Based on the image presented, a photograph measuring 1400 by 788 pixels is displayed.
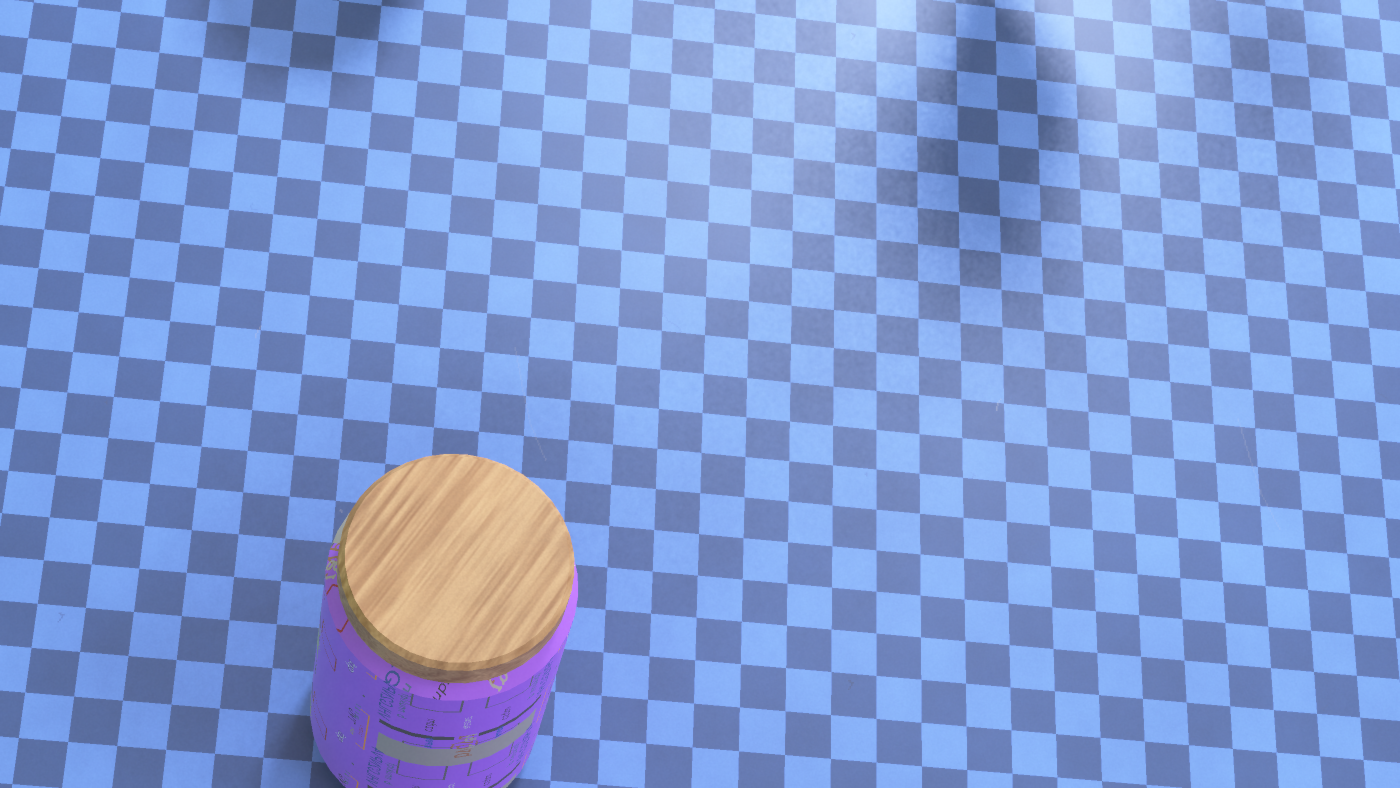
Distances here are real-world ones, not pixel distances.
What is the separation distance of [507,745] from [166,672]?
143mm

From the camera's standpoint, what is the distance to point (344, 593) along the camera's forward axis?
3.158ft

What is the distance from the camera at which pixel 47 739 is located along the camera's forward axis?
3.516 feet

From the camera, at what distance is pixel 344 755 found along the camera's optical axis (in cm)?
105.1

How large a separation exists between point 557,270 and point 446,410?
0.078 m

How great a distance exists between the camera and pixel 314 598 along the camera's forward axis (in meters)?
1.113

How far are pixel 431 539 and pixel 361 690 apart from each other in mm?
59

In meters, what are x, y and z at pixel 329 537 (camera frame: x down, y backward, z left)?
(0.054, -1.125, 0.140)

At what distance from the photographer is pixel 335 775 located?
1.076 metres

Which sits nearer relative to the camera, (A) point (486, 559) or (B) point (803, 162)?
(A) point (486, 559)

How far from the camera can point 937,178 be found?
4.074 feet

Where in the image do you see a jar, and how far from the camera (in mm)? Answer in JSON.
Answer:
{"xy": [441, 627], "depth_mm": 960}

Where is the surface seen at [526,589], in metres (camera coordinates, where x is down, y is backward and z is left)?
(0.064, -0.971, 0.057)

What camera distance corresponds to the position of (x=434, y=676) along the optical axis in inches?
37.87

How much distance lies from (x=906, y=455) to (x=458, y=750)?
0.830 feet

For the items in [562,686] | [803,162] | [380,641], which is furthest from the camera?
[803,162]

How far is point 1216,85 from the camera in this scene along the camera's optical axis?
128.6 cm

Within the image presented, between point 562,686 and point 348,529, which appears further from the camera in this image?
point 562,686
